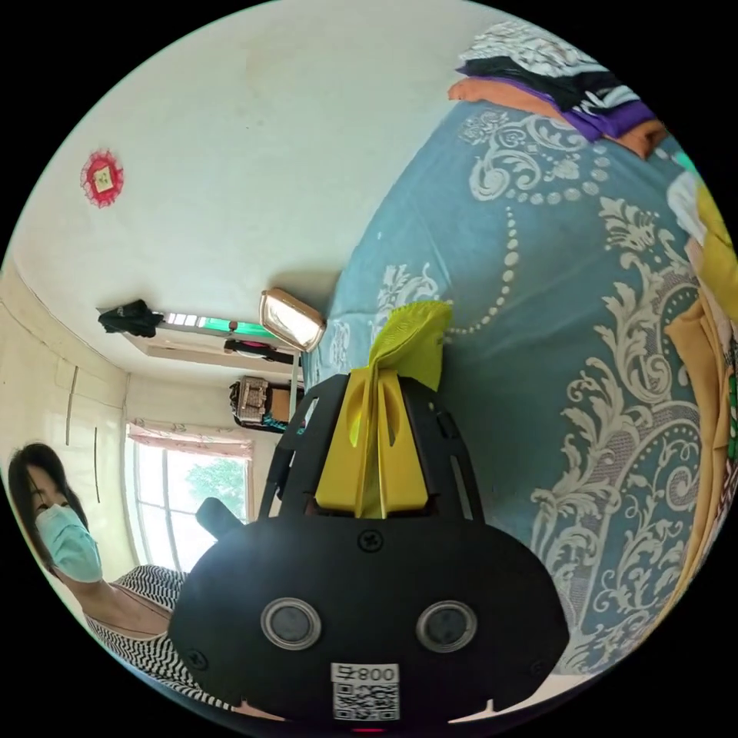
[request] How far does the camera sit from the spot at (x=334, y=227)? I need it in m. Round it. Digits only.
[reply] 0.66
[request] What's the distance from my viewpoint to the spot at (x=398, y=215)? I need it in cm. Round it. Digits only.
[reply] 46
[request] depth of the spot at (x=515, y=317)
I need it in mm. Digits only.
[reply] 205
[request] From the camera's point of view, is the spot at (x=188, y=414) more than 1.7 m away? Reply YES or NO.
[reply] YES
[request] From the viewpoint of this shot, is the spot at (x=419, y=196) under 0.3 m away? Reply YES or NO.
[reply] NO
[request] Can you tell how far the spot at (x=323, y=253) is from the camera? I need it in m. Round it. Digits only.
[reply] 0.78
